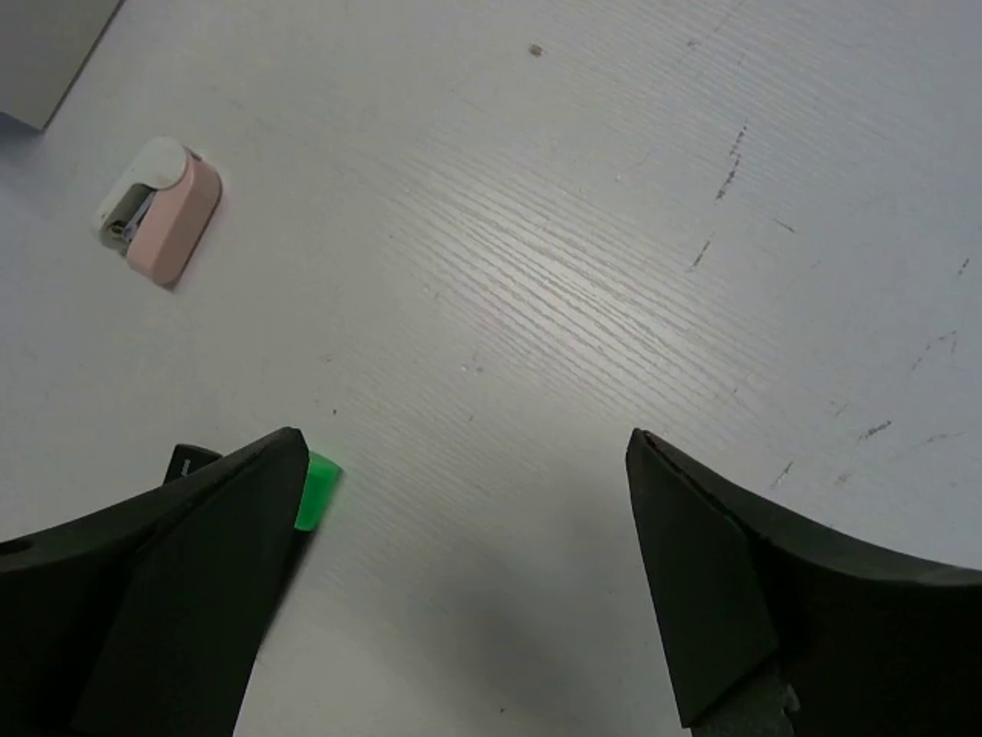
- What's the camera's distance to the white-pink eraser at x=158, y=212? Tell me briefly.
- 11.3 inches or so.
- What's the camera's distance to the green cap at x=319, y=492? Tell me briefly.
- 11.0 inches or so.
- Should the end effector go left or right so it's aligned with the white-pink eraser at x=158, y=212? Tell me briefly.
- Easy: left.
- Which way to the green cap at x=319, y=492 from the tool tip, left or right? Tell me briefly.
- Left.
